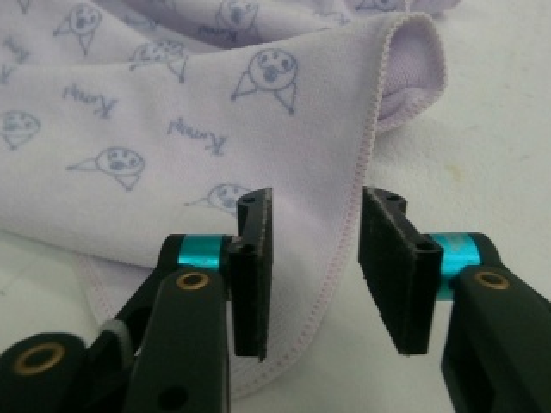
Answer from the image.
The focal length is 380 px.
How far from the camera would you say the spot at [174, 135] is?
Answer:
16.5 centimeters
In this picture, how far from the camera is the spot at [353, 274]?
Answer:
12.9 centimeters
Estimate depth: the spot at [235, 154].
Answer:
16.0 centimeters
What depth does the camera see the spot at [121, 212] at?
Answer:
13.9 centimeters
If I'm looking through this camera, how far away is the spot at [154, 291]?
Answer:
7.4 centimeters
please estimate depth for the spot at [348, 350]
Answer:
12.6 centimeters
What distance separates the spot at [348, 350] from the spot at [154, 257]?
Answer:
7.2 centimeters
